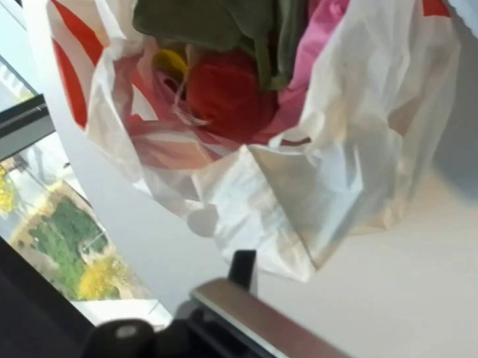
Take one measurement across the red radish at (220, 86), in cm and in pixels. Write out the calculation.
Physical size ≈ 7.2 cm
Endpoints: (198, 61), (259, 130)
Size in pixels = √((259 − 198)² + (130 − 61)²) = 92 px
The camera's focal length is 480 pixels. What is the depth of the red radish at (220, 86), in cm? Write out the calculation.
Distance from the camera = focal length × physical size / size in pixels = 480 × 7.2 / 92 = 37.6 cm
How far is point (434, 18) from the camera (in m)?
0.260
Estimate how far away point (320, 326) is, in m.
0.581
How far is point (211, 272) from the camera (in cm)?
59.4
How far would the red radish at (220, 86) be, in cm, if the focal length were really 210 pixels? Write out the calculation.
Distance from the camera = focal length × physical size / size in pixels = 210 × 7.2 / 92 = 16.4 cm
